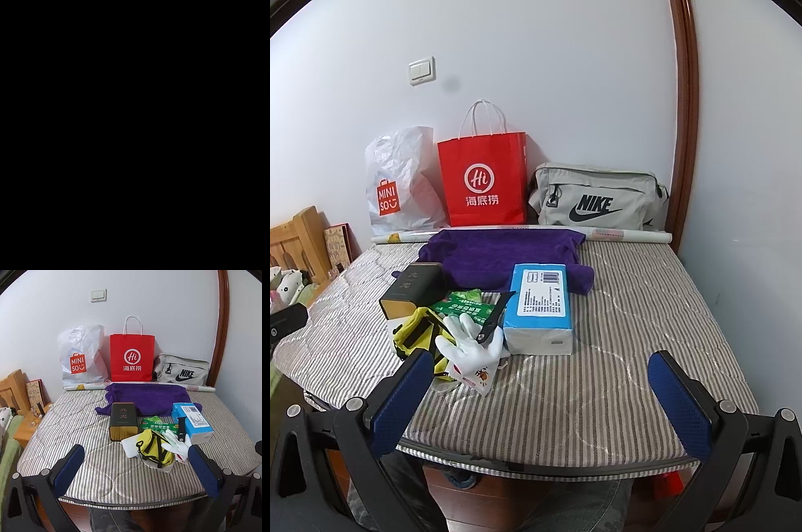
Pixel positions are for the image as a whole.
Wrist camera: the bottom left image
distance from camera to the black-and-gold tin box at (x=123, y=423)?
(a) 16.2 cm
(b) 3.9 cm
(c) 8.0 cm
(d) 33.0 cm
(d)
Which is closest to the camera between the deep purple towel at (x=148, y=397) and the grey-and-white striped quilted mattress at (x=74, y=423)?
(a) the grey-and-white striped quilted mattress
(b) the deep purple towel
(a)
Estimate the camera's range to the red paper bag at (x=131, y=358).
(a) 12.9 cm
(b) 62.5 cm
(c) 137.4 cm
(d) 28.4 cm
(b)
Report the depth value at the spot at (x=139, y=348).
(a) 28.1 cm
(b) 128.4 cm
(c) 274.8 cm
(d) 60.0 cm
(d)
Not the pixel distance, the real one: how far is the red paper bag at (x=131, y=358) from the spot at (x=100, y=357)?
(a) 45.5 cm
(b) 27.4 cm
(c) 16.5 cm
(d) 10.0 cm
(c)
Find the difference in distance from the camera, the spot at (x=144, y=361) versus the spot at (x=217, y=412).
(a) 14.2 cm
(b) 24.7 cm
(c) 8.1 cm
(a)
